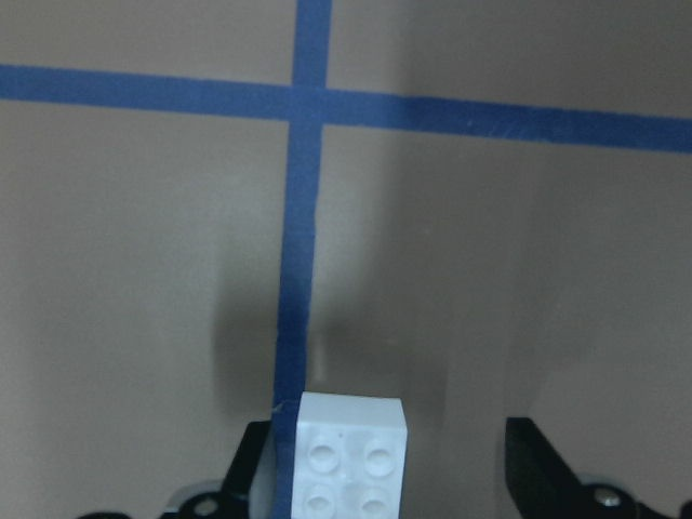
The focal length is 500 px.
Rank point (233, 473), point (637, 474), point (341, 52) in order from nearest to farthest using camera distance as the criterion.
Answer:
point (233, 473)
point (341, 52)
point (637, 474)

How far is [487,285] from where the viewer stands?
0.522ft

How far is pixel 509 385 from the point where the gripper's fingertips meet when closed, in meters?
0.04

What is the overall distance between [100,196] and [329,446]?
102 mm

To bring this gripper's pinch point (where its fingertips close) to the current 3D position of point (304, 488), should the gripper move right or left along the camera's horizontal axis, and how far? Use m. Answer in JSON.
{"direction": "left", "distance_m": 0.025}

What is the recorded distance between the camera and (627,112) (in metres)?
0.15

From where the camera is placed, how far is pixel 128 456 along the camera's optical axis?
0.17 m

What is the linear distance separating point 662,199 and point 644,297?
0.03 metres

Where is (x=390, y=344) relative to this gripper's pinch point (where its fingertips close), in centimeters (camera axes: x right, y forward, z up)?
(0.1, 0.2, 3.1)

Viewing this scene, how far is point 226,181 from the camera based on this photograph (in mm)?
154

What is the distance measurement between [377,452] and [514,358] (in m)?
0.06

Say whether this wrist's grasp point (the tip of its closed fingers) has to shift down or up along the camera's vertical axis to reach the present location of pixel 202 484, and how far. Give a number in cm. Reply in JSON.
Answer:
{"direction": "down", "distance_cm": 1.9}

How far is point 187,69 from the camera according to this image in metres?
0.15

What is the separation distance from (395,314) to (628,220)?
0.256 ft

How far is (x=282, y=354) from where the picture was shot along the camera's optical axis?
0.16m

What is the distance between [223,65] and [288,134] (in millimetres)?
27

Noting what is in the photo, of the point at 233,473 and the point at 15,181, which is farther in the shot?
the point at 15,181

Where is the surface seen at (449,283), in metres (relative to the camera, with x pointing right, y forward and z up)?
(0.032, 0.159, -0.007)

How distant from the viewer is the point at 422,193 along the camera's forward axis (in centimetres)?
15.4

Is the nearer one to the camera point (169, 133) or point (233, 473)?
point (233, 473)

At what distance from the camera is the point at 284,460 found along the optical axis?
6.70 inches

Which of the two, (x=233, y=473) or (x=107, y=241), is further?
(x=107, y=241)

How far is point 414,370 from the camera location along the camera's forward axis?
6.47 inches

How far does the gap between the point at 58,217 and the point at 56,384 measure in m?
0.06

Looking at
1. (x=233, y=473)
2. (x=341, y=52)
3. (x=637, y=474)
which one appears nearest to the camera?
(x=233, y=473)

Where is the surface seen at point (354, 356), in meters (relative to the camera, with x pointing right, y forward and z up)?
(0.002, 0.163, -0.031)

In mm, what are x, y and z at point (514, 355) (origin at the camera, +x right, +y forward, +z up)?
(54, 163, -30)
